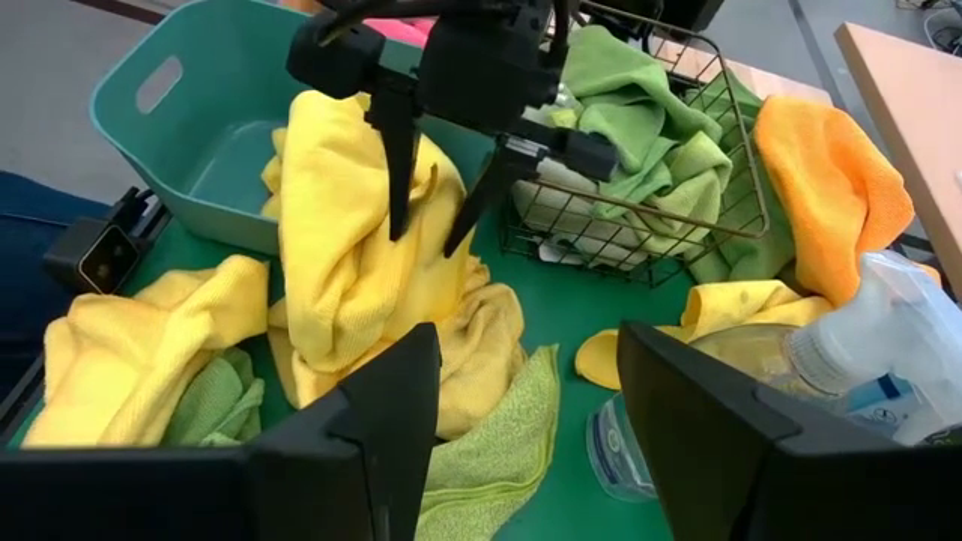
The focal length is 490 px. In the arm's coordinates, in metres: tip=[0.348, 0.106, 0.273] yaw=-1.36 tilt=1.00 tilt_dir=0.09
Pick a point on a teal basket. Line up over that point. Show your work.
Teal basket: at (191, 98)
Where the gripper would land: (417, 531)
Offset right in the picture ~ -0.226 m
Offset up in the picture ~ 0.313 m
Picture right, in the arm's axes = (cos(yaw), sin(yaw)) = (cos(-1.36), sin(-1.36)) = (0.209, -0.978)
Picture up, in the arm's axes = (-sin(yaw), cos(yaw)) = (0.978, 0.209)
Move = offset right * picture right + offset up * picture up = -0.226 * (0.209, -0.978) + 0.313 * (0.978, 0.209) = (0.259, 0.286) m
Target = tip + move = (0.348, 0.106) + (0.259, 0.286) = (0.607, 0.392) m
Length of the move = sqrt(0.259**2 + 0.286**2) = 0.386 m
Already lined up (within 0.02 m)? 0.386 >= 0.02, so no
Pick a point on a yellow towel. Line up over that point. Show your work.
Yellow towel: at (128, 347)
Where the gripper would land: (417, 531)
Offset right in the picture ~ -0.206 m
Offset up in the picture ~ 0.097 m
Picture right, in the arm's axes = (cos(yaw), sin(yaw)) = (cos(-1.36), sin(-1.36)) = (0.209, -0.978)
Picture up, in the arm's axes = (-sin(yaw), cos(yaw)) = (0.978, 0.209)
Move = offset right * picture right + offset up * picture up = -0.206 * (0.209, -0.978) + 0.097 * (0.978, 0.209) = (0.052, 0.222) m
Target = tip + move = (0.348, 0.106) + (0.052, 0.222) = (0.400, 0.328) m
Length of the move = sqrt(0.052**2 + 0.222**2) = 0.228 m
Already lined up (within 0.02 m)? 0.228 >= 0.02, so no
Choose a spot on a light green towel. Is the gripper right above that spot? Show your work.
Light green towel: at (749, 257)
Where the gripper would land: (417, 531)
Offset right in the picture ~ 0.301 m
Offset up in the picture ~ 0.239 m
Picture right, in the arm's axes = (cos(yaw), sin(yaw)) = (cos(-1.36), sin(-1.36)) = (0.209, -0.978)
Picture up, in the arm's axes = (-sin(yaw), cos(yaw)) = (0.978, 0.209)
Move = offset right * picture right + offset up * picture up = 0.301 * (0.209, -0.978) + 0.239 * (0.978, 0.209) = (0.297, -0.244) m
Target = tip + move = (0.348, 0.106) + (0.297, -0.244) = (0.645, -0.138) m
Length of the move = sqrt(0.297**2 + (-0.244)**2) = 0.384 m
Lined up (within 0.02 m)? 0.384 >= 0.02, so no
